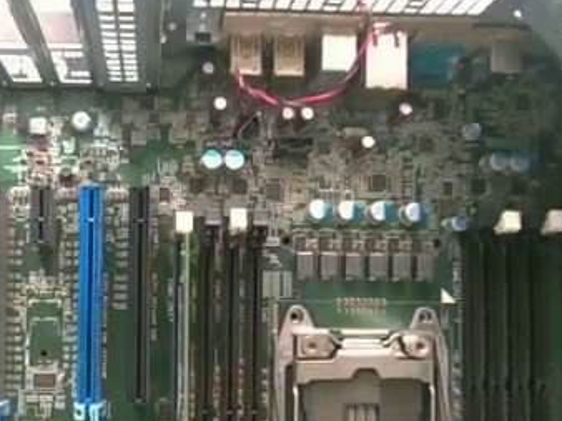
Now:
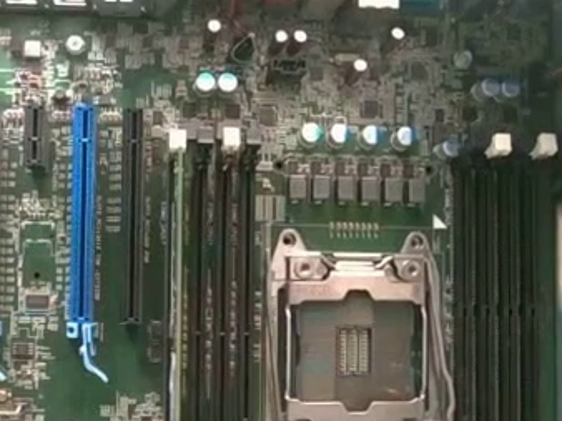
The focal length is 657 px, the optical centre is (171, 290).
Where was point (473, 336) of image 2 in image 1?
[481, 412]
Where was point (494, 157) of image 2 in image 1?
[503, 234]
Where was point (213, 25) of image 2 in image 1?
[219, 103]
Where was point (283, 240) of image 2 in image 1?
[290, 316]
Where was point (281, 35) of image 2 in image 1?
[288, 113]
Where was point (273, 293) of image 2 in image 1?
[280, 371]
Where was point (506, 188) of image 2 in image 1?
[515, 262]
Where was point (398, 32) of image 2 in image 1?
[405, 107]
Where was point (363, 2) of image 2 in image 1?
[370, 83]
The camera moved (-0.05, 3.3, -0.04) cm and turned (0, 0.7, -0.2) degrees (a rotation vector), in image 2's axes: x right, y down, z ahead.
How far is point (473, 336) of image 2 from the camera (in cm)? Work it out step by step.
Same point in image 1: (481, 412)
Lens distortion: small
Without the rotation = (481, 412) rotated by (0, -0.7, 0.2) degrees = (471, 412)
Parallax in y = 412 − 336 = 76 px
Pixels from centre = 412 − 290 = 122 px
Depth = (focal length × move down − pixels from centre × move ahead) / parallax = (657 × 3.3 − 122 × (-0.04)) / 76 = (2168.1 − (-4.88)) / 76 = 2172.98 / 76 = 28.6 cm
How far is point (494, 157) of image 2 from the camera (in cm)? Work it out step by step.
Same point in image 1: (503, 234)
Lens distortion: small
Without the rotation = (503, 234) rotated by (0, -0.7, 0.2) degrees = (493, 235)
Parallax in y = 235 − 157 = 78 px
Pixels from centre = 235 − 290 = -55 px
Depth = (focal length × move down − pixels from centre × move ahead) / parallax = (657 × 3.3 − (-55) × (-0.04)) / 78 = (2168.1 − 2.2) / 78 = 2165.9 / 78 = 27.8 cm
